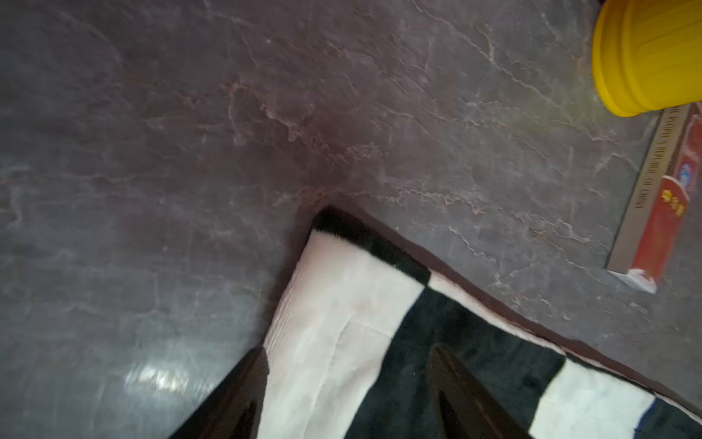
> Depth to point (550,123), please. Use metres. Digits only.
0.181
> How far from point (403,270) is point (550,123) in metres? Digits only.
0.156
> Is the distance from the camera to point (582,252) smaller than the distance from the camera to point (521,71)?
No
